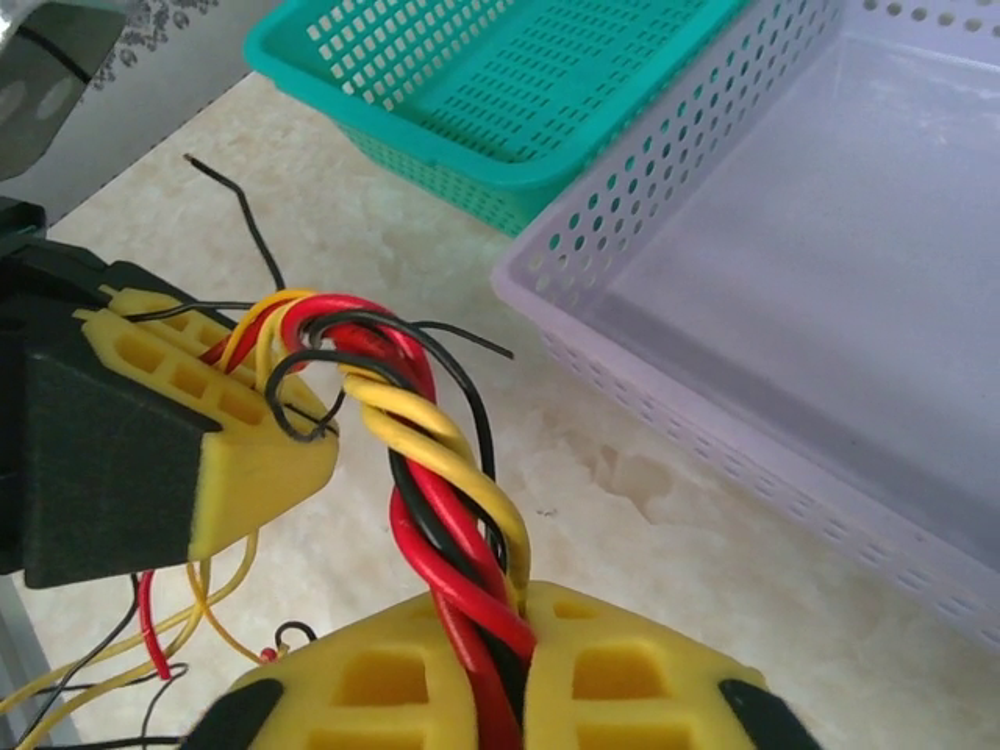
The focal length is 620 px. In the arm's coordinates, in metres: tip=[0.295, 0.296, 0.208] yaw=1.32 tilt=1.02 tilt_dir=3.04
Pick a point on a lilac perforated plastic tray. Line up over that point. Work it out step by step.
Lilac perforated plastic tray: at (769, 272)
Where the gripper would land: (504, 613)
Offset right in the picture ≈ 0.104 m
Offset up in the picture ≈ 0.205 m
Picture right, in the arm's axes = (cos(yaw), sin(yaw)) = (cos(1.32), sin(1.32)) = (0.248, 0.969)
Picture up, in the arm's axes = (-sin(yaw), cos(yaw)) = (-0.969, 0.248)
Move = offset right × picture right + offset up × picture up = 0.104 × (0.248, 0.969) + 0.205 × (-0.969, 0.248) = (-0.173, 0.152) m
New position = tip + move = (0.295, 0.296) + (-0.173, 0.152) = (0.122, 0.448) m
Distance to move = √((-0.173)² + 0.152²) = 0.230 m
Lined up before the move (within 0.02 m)? 0.230 ≥ 0.02, so no
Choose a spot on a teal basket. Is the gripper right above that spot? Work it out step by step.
Teal basket: at (488, 100)
Where the gripper would land: (504, 613)
Offset right in the picture ≈ -0.052 m
Offset up in the picture ≈ 0.400 m
Picture right, in the arm's axes = (cos(yaw), sin(yaw)) = (cos(1.32), sin(1.32)) = (0.248, 0.969)
Picture up, in the arm's axes = (-sin(yaw), cos(yaw)) = (-0.969, 0.248)
Move = offset right × picture right + offset up × picture up = -0.052 × (0.248, 0.969) + 0.400 × (-0.969, 0.248) = (-0.400, 0.049) m
New position = tip + move = (0.295, 0.296) + (-0.400, 0.049) = (-0.105, 0.345) m
Distance to move = √((-0.400)² + 0.049²) = 0.403 m
Lined up (within 0.02 m)? 0.403 ≥ 0.02, so no
